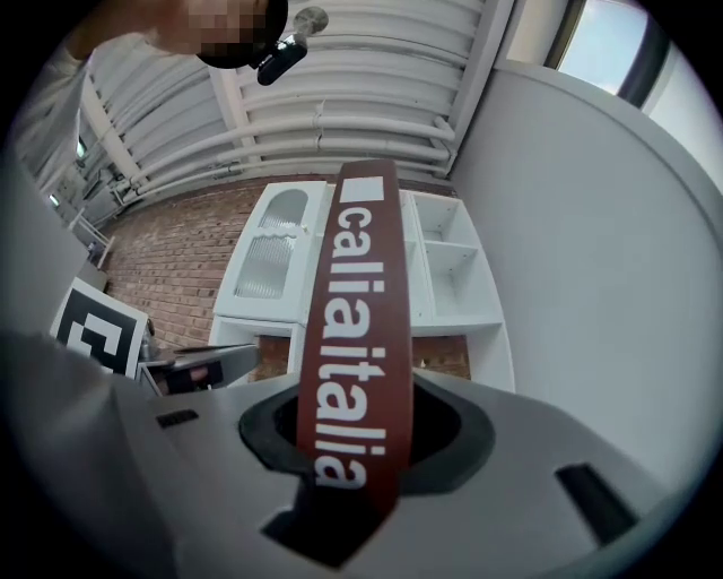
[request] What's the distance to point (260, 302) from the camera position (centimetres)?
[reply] It's about 46.1 centimetres away.
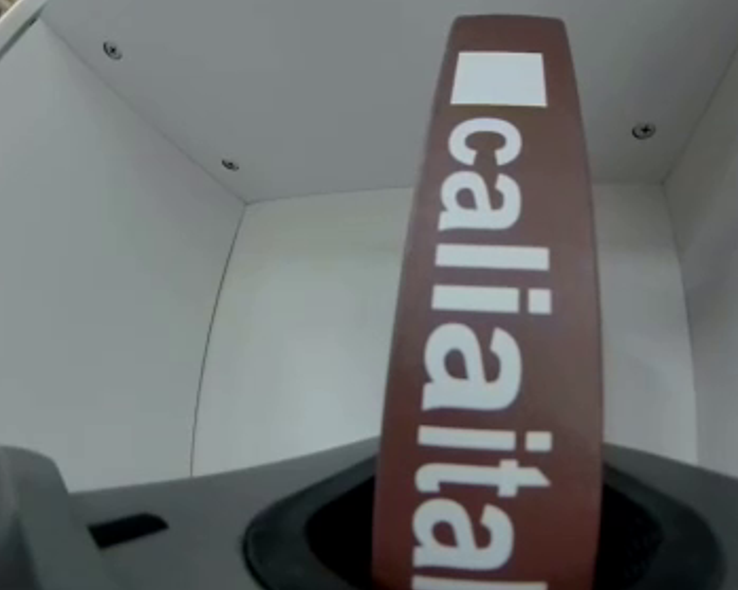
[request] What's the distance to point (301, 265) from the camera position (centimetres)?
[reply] It's about 25.6 centimetres away.
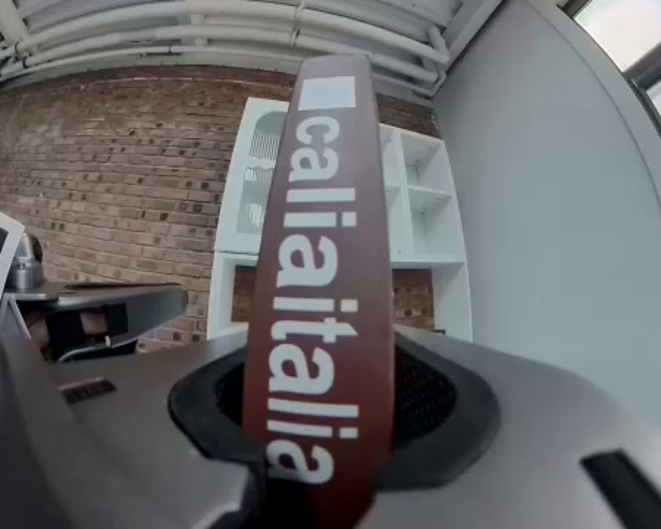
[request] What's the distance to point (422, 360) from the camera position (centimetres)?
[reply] It's about 7.7 centimetres away.
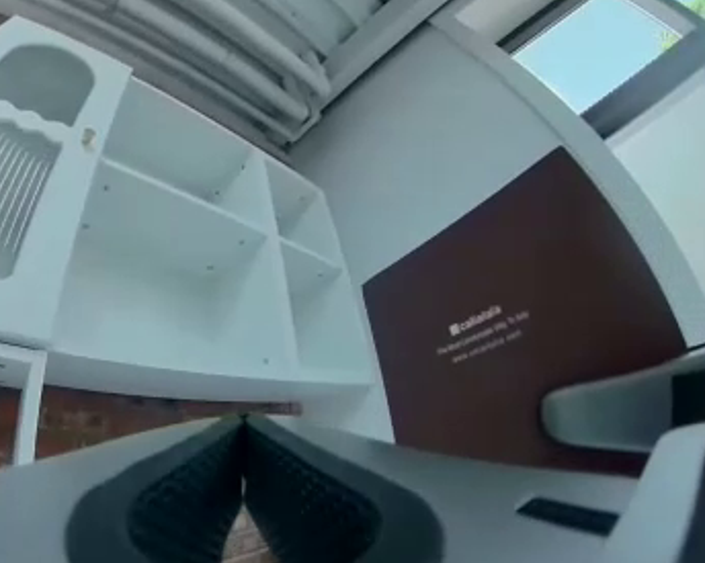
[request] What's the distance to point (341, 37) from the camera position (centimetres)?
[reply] It's about 145.4 centimetres away.
